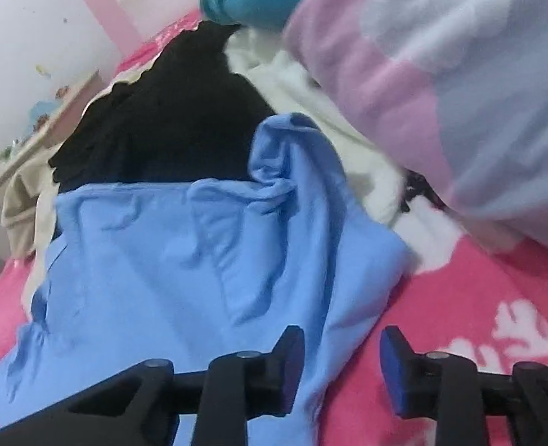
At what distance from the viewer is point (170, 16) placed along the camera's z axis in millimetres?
1106

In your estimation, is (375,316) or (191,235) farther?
(191,235)

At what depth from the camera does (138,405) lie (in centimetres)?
6.9

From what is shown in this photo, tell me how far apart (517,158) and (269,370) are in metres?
0.121

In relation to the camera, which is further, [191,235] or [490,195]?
[191,235]

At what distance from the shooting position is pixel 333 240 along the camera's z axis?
257 mm

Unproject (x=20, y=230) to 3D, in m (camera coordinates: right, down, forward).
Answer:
(-0.442, 0.006, 0.632)

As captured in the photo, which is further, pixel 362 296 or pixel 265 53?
pixel 265 53

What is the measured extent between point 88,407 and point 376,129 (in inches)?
7.90

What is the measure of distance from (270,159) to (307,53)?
0.234 ft

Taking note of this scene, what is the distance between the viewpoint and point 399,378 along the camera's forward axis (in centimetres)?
8.9

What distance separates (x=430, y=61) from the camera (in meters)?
0.155

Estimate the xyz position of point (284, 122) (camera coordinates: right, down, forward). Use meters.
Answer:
(0.006, -0.060, 0.245)

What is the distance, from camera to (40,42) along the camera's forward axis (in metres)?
1.298

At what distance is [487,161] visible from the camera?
15.5 centimetres

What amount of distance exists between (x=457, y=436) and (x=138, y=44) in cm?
136.2

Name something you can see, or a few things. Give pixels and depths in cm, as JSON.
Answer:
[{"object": "blue garment", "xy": [198, 262], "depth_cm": 29.1}, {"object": "bedspread", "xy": [530, 340], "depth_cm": 17.0}]

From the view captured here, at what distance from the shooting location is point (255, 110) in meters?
0.337
